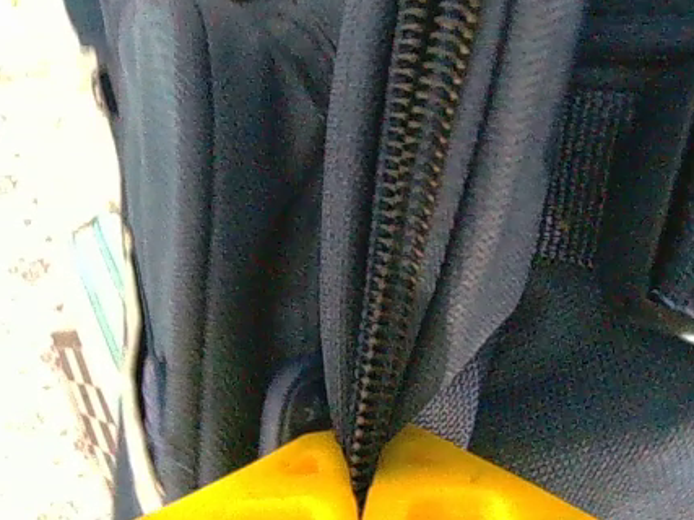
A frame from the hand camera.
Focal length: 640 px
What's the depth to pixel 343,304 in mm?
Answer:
81
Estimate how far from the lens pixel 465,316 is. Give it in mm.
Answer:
79
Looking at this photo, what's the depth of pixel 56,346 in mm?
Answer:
775
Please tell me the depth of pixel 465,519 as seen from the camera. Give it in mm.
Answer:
73
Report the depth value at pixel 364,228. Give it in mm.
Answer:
79
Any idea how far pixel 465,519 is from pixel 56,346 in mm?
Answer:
794
